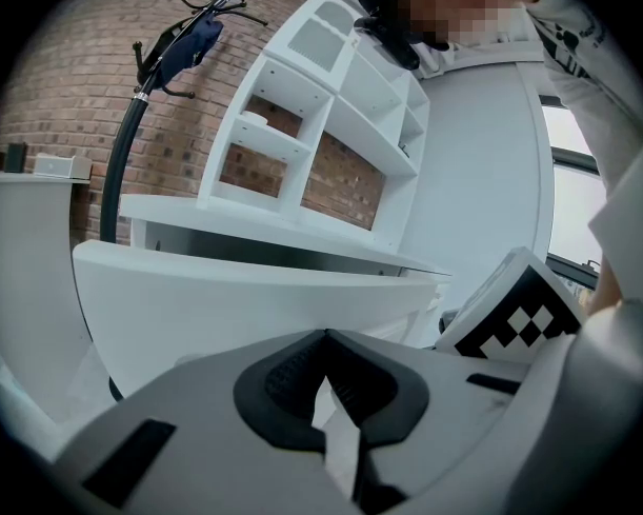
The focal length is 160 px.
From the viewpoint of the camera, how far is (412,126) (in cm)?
79.4

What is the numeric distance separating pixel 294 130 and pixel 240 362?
0.947 m

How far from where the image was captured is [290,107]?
0.552m

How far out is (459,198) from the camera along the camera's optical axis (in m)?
0.919

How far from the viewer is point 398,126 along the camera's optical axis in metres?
0.670

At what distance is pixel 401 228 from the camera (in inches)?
37.61

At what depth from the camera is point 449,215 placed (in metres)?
0.979

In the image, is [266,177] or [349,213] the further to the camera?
[349,213]

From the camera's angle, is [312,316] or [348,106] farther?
[348,106]

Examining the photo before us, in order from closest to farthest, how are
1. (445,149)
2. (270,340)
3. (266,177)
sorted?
(270,340), (266,177), (445,149)

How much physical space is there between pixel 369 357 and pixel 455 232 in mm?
1312

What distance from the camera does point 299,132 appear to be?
0.630m

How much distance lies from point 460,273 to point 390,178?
0.847m

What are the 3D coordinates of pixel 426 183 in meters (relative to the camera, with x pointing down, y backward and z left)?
(-0.618, -1.119, -0.885)

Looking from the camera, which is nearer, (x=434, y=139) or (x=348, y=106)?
(x=348, y=106)

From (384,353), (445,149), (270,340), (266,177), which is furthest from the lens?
(445,149)

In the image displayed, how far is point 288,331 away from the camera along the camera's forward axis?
103mm

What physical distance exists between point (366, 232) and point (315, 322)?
1.068m

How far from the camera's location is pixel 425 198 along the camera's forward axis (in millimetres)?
1128

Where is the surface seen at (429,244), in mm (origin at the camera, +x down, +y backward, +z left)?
(-94, -1097, -844)

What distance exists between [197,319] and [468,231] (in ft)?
4.529

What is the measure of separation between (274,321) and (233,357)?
34 millimetres

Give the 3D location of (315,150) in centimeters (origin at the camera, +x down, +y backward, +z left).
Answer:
(-36.7, -48.2, 2.3)
